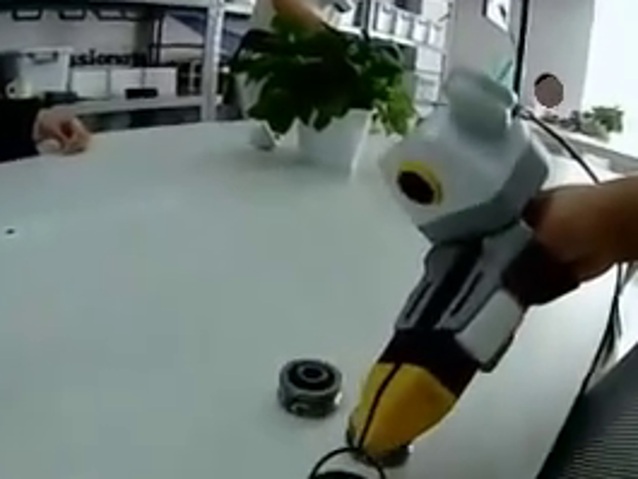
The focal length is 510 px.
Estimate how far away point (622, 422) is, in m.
0.287
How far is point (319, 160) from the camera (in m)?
1.010
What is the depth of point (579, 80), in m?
4.793
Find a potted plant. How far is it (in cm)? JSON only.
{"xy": [600, 123], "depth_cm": 374.6}
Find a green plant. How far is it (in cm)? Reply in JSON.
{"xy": [316, 75], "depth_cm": 91.6}
